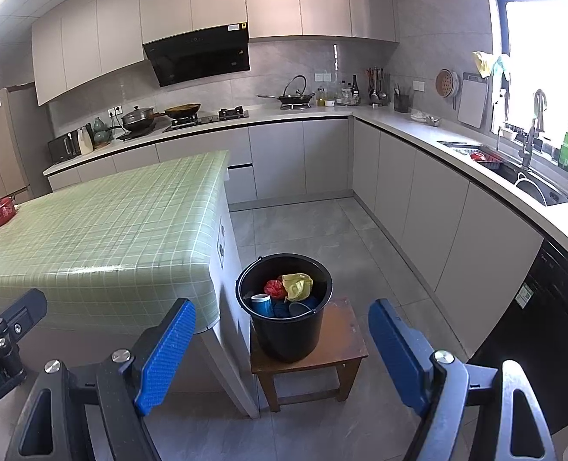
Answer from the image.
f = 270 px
Input: Tell me the distance from the viewpoint to point (437, 214). Answer in cm.
Output: Approximately 111.9 centimetres
Input: Where in the image do you see any trash, and how far from the camera (in cm)?
Output: (291, 285), 73.5 centimetres
